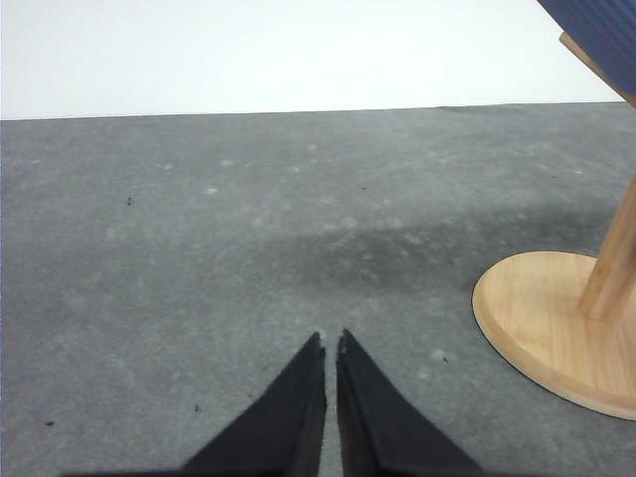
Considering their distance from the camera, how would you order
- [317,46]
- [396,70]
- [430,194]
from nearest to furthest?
[430,194] < [317,46] < [396,70]

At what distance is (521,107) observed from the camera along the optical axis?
78.8 centimetres

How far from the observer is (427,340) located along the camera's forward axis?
295mm

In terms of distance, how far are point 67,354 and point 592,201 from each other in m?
0.494

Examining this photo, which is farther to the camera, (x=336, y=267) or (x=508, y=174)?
(x=508, y=174)

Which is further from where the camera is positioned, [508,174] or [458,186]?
[508,174]

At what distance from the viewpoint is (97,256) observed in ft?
1.187

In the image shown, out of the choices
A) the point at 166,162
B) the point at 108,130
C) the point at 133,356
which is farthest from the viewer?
the point at 108,130

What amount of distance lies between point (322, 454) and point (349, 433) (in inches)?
5.67

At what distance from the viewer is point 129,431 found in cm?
23.2

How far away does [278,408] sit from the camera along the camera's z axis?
0.086 m

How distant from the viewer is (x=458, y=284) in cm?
34.8

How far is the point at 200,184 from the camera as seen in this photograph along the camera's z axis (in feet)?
1.585

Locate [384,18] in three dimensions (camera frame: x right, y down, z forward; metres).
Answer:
(0.080, -0.330, 0.681)

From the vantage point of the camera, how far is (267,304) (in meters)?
0.320

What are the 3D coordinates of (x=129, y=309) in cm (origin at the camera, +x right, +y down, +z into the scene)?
(-13.8, 4.9, 31.1)

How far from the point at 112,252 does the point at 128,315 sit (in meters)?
0.084

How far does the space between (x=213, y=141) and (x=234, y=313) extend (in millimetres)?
344

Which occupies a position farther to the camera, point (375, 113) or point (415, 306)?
point (375, 113)

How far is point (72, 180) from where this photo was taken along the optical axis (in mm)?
479

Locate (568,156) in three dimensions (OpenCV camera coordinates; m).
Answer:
(0.309, -0.106, 0.590)

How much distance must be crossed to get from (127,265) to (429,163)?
364mm

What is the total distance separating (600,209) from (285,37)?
475 mm
